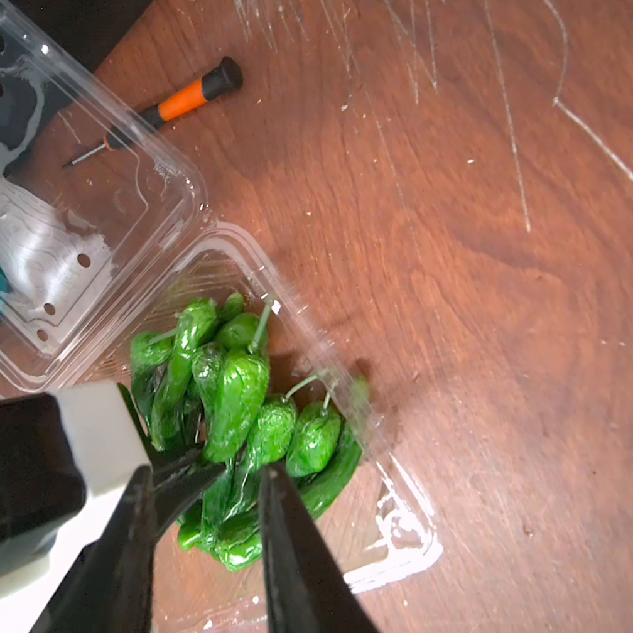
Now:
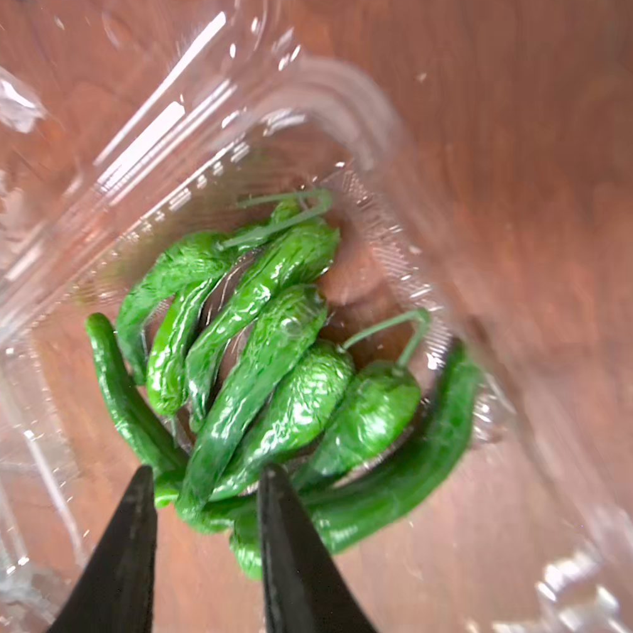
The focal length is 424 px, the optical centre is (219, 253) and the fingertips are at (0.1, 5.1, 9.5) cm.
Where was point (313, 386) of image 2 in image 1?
[273, 426]
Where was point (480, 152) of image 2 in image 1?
[347, 257]
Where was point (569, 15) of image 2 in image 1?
[378, 179]
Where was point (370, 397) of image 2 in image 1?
[311, 434]
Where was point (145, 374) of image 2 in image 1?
[151, 424]
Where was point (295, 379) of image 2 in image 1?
[260, 423]
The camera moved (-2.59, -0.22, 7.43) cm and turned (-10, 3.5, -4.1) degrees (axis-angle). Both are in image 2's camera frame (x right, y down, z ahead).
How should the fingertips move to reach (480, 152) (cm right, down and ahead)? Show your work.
Match in image 1: (347, 257)
Lens distortion: small
Corrected for the turn = (347, 257) rotated by (10, -3.5, 4.1) degrees = (323, 191)
Parallax in x = 323 - 480 = -157 px
Pixels from centre = 323 - 219 = 104 px
Depth = (focal length · move right - pixels from centre · move ahead) / parallax = (424 · (-2.59) - 104 · 7.43) / (-157) = (-1098.16 - 772.72) / (-157) = -1870.88 / (-157) = 11.9 cm
Right of the camera ≈ 7.4 cm
Down from the camera ≈ -2.7 cm
Offset = (right, down, depth) - fingertips = (7.4, -2.7, 11.9) - (0.1, 5.1, 9.5) = (7.3, -7.8, 2.4) cm
Between the fingers? no
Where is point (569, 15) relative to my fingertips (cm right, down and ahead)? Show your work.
Match in image 1: (378, 179)
Lens distortion: small
Corrected for the turn = (378, 179) rotated by (10, -3.5, 4.1) degrees = (363, 113)
Parallax in x = 363 - 569 = -206 px
Pixels from centre = 363 - 219 = 144 px
Depth = (focal length · move right - pixels from centre · move ahead) / parallax = (424 · (-2.59) - 144 · 7.43) / (-206) = (-1098.16 - 1069.92) / (-206) = -2168.08 / (-206) = 10.5 cm
Right of the camera ≈ 8.7 cm
Down from the camera ≈ -5.5 cm
Offset = (right, down, depth) - fingertips = (8.7, -5.5, 10.5) - (0.1, 5.1, 9.5) = (8.6, -10.6, 1.0) cm
Between the fingers? no
